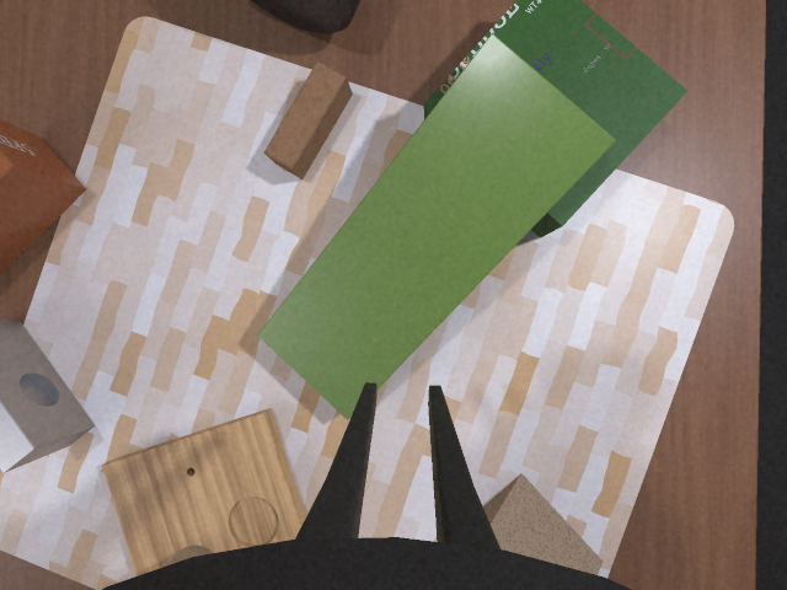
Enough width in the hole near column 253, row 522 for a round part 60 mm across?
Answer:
no
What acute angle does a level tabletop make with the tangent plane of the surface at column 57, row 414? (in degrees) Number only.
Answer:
90
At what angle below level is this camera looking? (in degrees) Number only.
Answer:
86
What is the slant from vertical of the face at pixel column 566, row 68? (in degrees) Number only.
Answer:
90
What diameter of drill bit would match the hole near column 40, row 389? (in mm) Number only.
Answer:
23
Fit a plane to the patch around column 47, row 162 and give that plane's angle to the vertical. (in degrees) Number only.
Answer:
0
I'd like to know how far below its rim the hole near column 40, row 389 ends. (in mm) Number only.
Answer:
6
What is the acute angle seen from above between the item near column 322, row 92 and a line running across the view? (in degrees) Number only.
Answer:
59
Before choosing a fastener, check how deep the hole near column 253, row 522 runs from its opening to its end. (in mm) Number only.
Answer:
4
